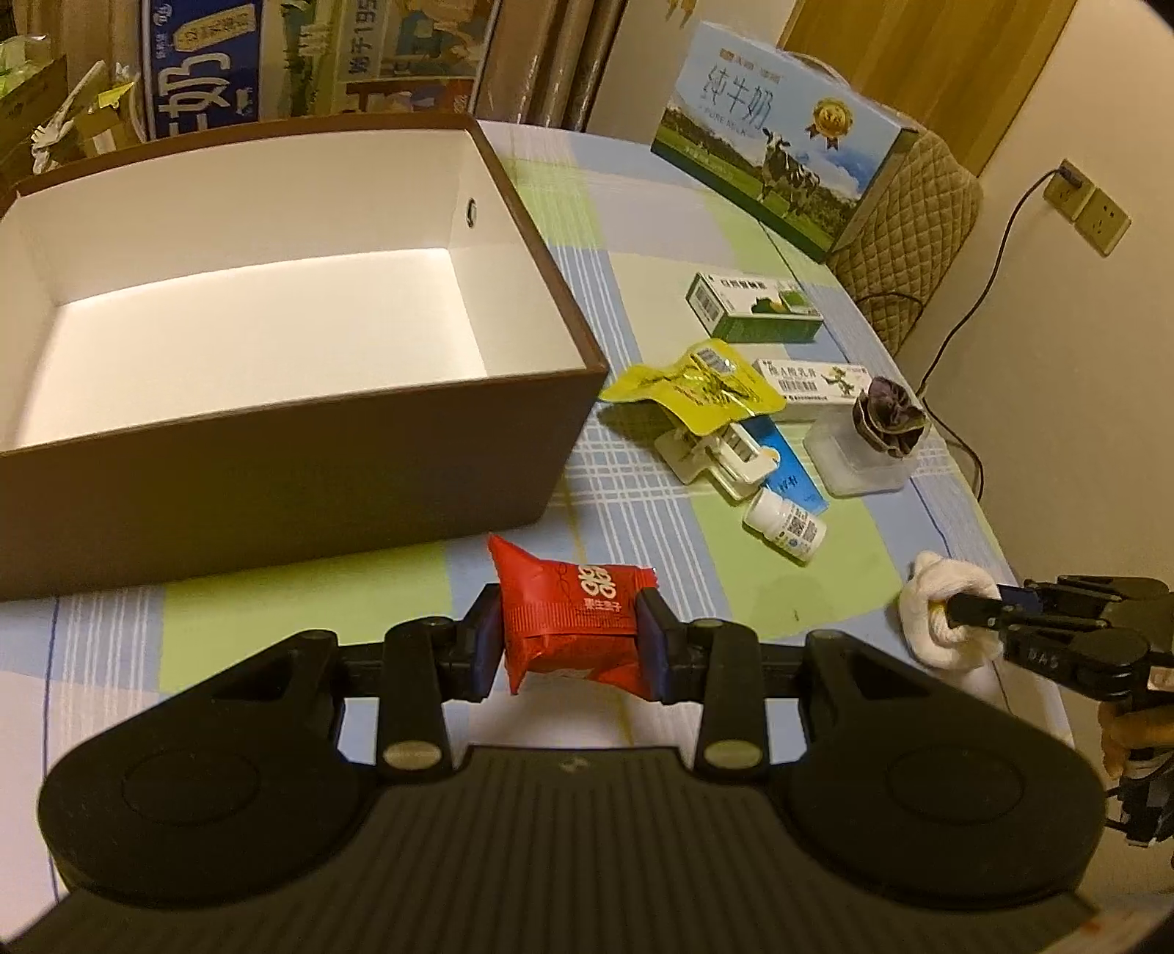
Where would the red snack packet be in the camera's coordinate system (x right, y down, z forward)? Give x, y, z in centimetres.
(-0.1, 3.9, 13.4)

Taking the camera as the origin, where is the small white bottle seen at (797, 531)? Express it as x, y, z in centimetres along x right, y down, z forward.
(13.2, 4.0, 30.5)

